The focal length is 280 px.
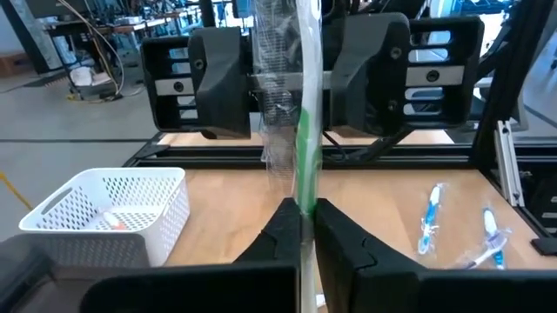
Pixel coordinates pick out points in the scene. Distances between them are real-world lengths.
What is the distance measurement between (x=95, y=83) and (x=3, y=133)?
1.30 meters

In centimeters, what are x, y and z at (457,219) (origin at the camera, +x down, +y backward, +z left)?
(9.6, -44.6, -28.2)

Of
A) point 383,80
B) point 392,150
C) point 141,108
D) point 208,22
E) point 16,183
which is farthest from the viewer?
point 141,108

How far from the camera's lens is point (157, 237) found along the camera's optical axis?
0.38 meters

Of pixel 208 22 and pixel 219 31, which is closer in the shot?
pixel 219 31

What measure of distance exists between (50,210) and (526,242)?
2.285 ft

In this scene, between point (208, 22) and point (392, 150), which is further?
point (208, 22)

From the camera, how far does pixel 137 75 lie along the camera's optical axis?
4.39 meters

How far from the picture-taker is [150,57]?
0.17m

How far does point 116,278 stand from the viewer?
0.04 m

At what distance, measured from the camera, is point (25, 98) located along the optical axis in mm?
4166

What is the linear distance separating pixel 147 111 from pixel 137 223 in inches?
128.96

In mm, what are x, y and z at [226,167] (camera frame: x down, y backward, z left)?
(18, -618, 118)

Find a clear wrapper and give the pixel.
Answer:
(303, 130)

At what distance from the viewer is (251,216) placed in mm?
486

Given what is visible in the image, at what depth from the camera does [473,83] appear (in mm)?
145

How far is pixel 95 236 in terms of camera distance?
1.175 ft

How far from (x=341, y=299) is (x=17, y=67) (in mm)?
7031
